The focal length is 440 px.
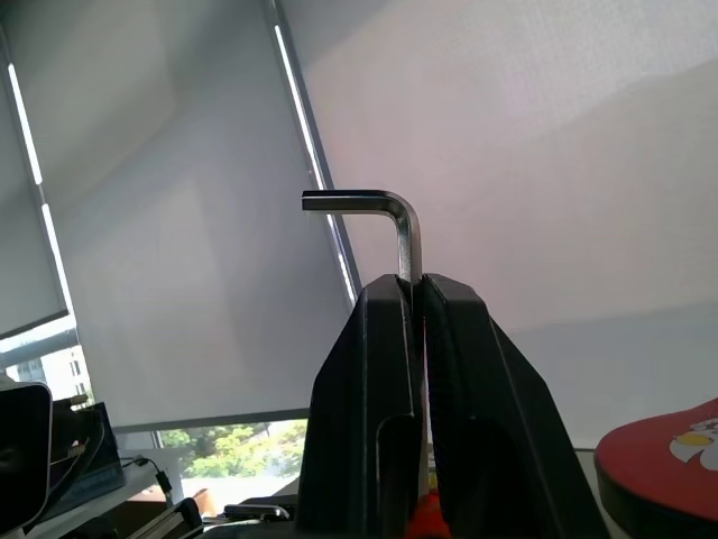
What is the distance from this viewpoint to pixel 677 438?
393 mm

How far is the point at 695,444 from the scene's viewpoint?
0.38 metres

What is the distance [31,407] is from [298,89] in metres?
0.83

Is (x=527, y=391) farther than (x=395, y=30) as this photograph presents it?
No

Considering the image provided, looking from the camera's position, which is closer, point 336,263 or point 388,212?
point 388,212

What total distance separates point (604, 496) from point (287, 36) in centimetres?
88.6

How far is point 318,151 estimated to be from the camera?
0.87 meters

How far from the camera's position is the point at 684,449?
0.38 meters

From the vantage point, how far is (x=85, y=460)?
166 mm

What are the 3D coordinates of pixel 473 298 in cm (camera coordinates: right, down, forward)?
(2.2, 0.5, 8.0)

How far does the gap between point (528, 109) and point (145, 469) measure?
1051mm

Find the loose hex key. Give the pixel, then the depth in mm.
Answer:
[398, 225], 102 mm

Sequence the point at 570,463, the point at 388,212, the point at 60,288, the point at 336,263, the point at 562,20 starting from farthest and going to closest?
1. the point at 60,288
2. the point at 336,263
3. the point at 562,20
4. the point at 388,212
5. the point at 570,463

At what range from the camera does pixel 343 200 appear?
10.7 centimetres

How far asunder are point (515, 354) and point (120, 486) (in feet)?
3.62

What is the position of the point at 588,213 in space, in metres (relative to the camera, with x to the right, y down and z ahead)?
(0.349, -0.081, 0.653)

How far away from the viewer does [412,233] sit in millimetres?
100

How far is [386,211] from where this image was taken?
4.12 inches
